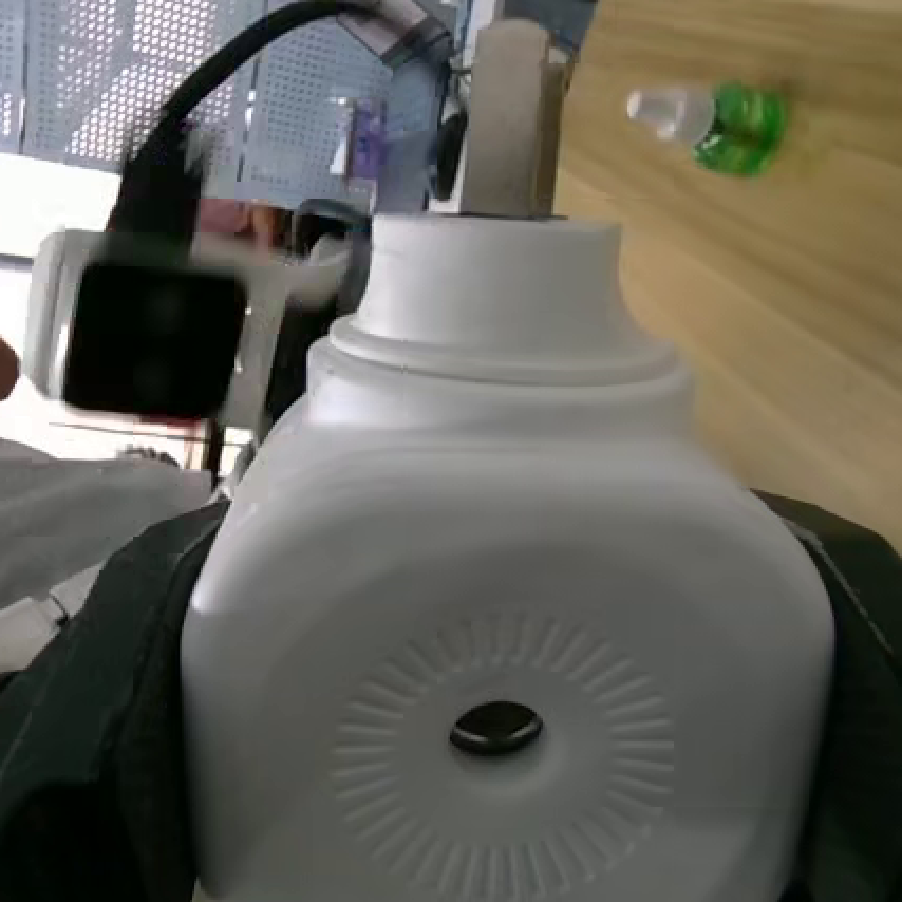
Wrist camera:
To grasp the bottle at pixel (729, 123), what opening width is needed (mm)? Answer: Maybe 37 millimeters.
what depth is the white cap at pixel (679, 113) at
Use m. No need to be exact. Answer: Approximately 0.41 meters.
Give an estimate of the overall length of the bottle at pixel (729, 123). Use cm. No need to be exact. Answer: Probably 7 centimeters.
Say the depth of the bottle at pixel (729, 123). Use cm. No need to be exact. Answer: I'd say 42 centimeters.
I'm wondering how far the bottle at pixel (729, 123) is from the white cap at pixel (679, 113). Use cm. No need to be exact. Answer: Somewhere around 3 centimeters.
